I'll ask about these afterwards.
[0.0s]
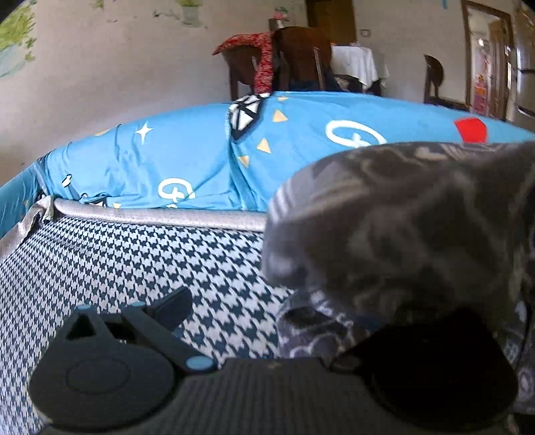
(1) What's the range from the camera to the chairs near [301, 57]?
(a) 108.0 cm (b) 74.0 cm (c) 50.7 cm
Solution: a
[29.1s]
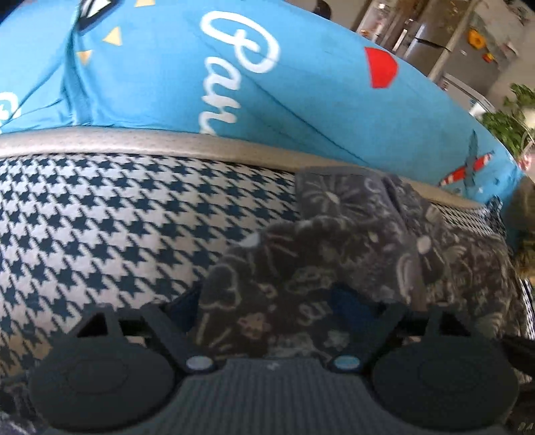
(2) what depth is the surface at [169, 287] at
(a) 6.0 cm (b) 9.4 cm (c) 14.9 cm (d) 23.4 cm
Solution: c
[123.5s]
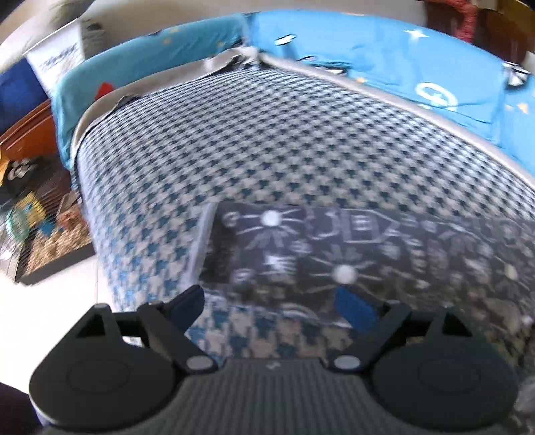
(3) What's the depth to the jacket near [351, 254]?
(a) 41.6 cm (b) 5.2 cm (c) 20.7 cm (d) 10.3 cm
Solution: c
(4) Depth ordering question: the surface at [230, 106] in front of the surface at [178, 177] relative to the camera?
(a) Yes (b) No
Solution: b
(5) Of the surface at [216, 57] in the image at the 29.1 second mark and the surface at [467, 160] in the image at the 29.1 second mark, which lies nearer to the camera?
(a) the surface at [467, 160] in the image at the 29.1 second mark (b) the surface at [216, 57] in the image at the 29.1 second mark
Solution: b
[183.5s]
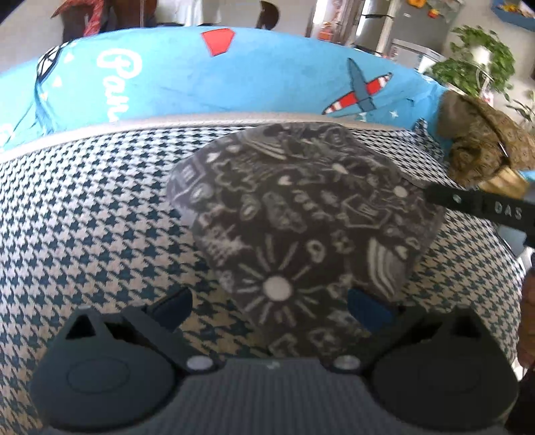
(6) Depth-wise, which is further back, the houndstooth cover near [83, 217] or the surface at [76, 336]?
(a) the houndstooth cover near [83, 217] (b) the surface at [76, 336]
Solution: a
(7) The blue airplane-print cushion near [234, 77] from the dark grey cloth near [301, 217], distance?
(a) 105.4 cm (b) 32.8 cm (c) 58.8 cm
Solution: b
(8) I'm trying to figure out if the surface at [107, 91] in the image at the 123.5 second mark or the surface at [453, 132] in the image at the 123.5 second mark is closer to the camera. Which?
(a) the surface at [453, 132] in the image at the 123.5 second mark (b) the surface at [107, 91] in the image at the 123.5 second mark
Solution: a
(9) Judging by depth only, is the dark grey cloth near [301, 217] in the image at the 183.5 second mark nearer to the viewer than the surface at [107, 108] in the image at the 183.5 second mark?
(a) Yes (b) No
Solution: a
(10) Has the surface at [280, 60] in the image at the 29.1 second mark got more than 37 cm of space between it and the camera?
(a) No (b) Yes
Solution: a
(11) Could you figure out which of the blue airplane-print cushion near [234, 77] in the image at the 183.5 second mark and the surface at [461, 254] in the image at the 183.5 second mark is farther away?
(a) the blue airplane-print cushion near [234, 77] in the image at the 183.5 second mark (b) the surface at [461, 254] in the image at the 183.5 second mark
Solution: a
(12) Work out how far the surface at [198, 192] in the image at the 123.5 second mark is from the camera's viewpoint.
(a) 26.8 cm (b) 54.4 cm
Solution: a
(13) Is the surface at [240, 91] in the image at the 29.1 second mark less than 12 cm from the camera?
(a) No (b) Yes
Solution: a
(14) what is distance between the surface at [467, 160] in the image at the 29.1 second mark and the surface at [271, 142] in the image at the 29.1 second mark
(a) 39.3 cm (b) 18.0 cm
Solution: a
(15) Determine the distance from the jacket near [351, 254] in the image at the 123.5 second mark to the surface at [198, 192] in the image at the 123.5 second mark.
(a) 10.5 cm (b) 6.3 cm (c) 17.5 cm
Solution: c
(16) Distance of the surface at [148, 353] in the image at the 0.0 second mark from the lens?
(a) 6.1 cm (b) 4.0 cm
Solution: a
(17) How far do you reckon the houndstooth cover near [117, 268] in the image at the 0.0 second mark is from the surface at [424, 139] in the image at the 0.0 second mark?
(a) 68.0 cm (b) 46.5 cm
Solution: b
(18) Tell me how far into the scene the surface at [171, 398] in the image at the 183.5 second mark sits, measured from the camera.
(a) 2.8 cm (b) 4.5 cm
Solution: b
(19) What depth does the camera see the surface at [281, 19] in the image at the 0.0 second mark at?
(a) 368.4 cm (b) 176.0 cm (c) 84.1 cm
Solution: b
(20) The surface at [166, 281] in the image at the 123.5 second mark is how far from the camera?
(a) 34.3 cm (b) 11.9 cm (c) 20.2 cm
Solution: c
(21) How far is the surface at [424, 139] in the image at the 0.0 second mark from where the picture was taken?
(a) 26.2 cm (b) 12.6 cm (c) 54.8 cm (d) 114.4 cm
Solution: a
